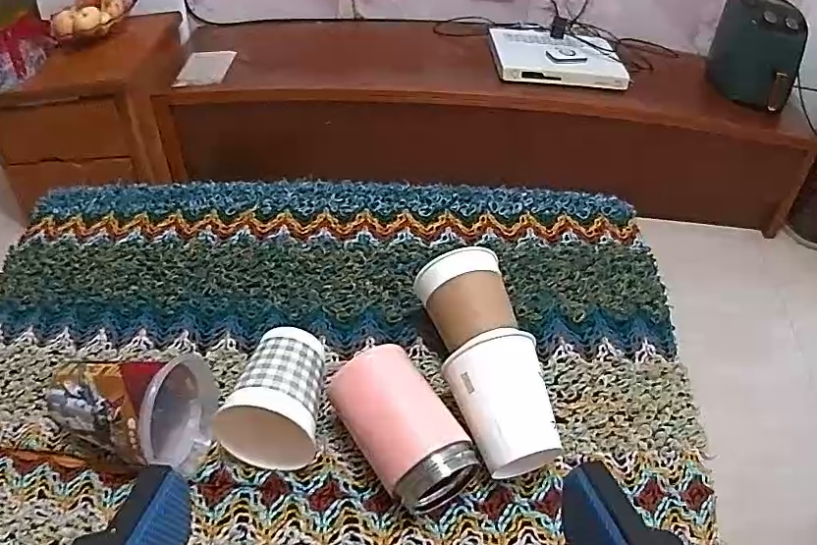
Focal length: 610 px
Input: How wide should I open the fingers to get around the white paper cup at <497, 378>, in inches?
Output: 2.3
Input: Seen from the camera, which is farther off, the brown cup at <459, 285> or the pink tumbler?
Output: brown cup
Input: Depth to the white paper cup at <497, 378>, please. (in inches)
Output: 15.4
Input: Compute the real length of the white paper cup at <497, 378>. (in inches)
Output: 3.7
